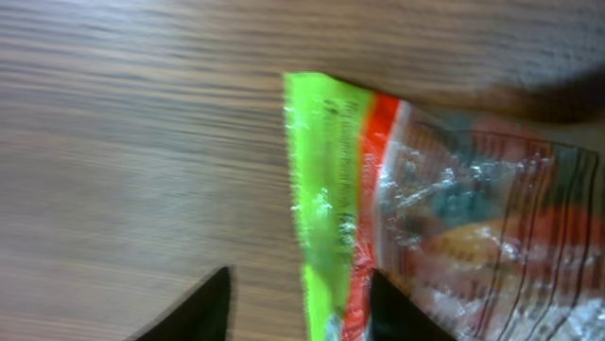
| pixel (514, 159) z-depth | 2.8 inches |
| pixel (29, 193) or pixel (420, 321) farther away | pixel (29, 193) |
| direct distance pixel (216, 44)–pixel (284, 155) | 1.6 inches |
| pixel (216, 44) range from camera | 3.6 inches |
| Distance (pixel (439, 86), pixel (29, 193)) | 6.2 inches |
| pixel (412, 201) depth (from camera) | 3.1 inches |
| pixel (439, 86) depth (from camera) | 3.6 inches |
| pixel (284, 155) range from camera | 4.2 inches |
